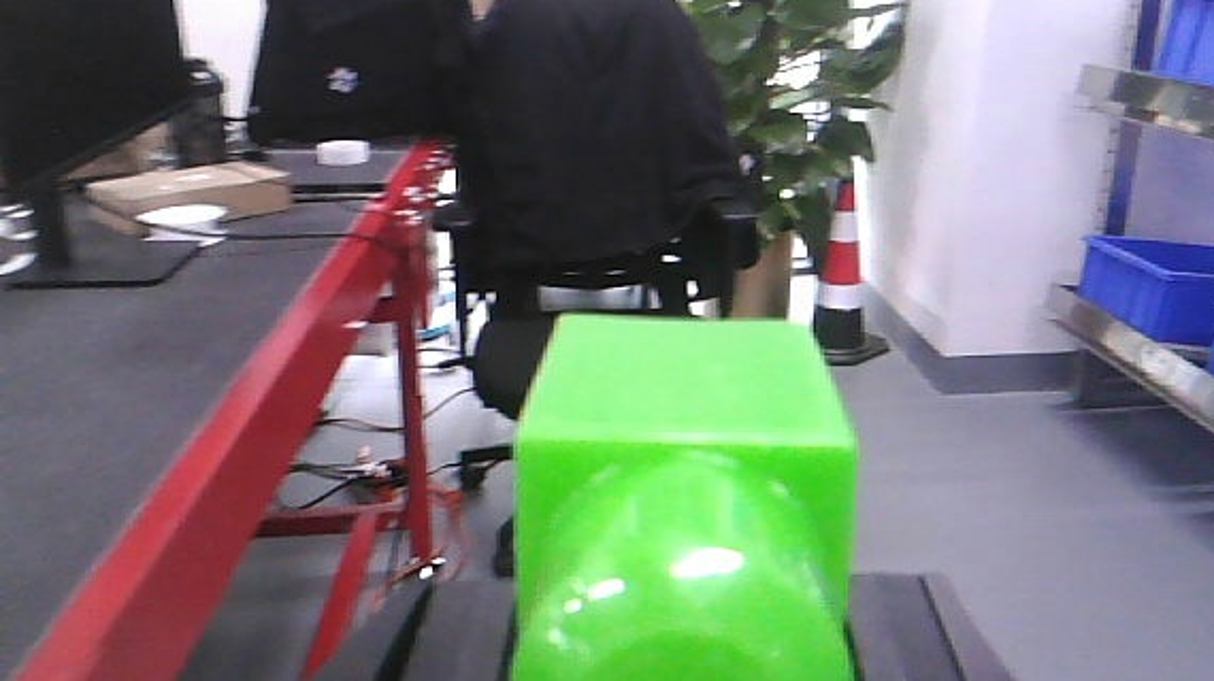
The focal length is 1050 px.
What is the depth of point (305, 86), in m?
2.119
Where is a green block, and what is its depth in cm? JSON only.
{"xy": [686, 501], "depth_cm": 9.1}
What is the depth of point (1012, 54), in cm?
255.3
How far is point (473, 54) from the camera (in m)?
2.194
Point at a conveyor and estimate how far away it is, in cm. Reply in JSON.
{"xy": [130, 394], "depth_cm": 98.4}
